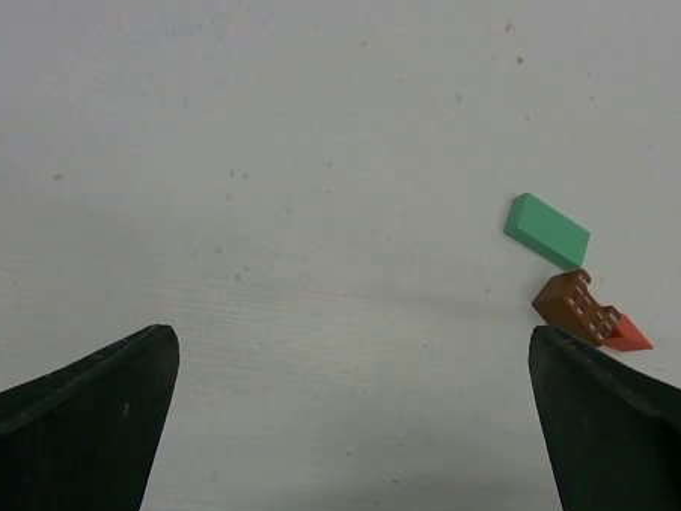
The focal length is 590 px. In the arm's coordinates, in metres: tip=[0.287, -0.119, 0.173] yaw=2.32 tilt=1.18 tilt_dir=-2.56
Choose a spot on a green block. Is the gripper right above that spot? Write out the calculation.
Green block: pixel (537, 223)
Where the gripper would land: (226, 409)
Error right in the picture ≈ 0.196 m
Error up in the picture ≈ 0.129 m
Picture right, in the arm's axes = (cos(yaw), sin(yaw)) = (cos(2.32), sin(2.32)) = (-0.681, 0.732)
Picture up, in the arm's axes = (-sin(yaw), cos(yaw)) = (-0.732, -0.681)
Move = error right × picture right + error up × picture up = 0.196 × (-0.681, 0.732) + 0.129 × (-0.732, -0.681) = (-0.228, 0.056) m
New position = tip + move = (0.287, -0.119) + (-0.228, 0.056) = (0.059, -0.063) m
Length of the move = √((-0.228)² + 0.056²) = 0.235 m
Lined up (within 0.02 m)? 0.235 ≥ 0.02, so no
